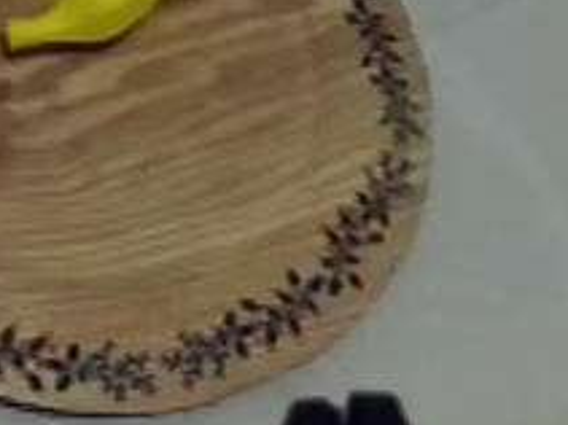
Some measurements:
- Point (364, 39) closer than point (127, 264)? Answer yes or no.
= No.
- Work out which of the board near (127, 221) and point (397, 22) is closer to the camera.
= board near (127, 221)
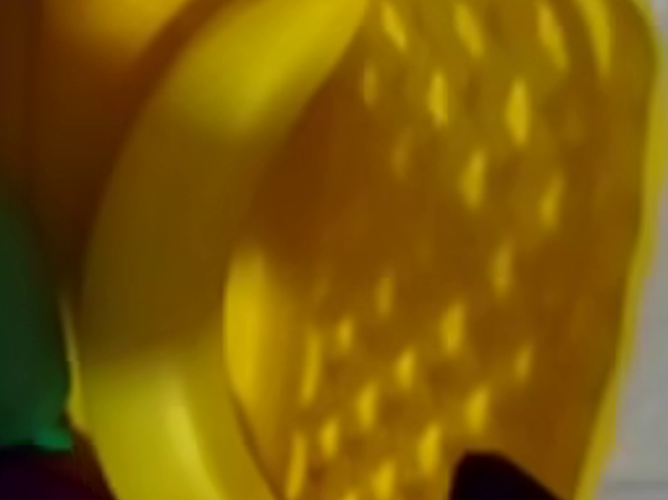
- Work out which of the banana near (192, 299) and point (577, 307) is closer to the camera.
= point (577, 307)
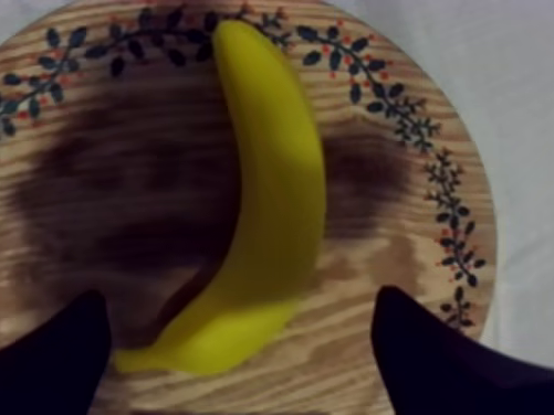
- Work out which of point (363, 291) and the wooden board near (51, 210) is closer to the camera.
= wooden board near (51, 210)
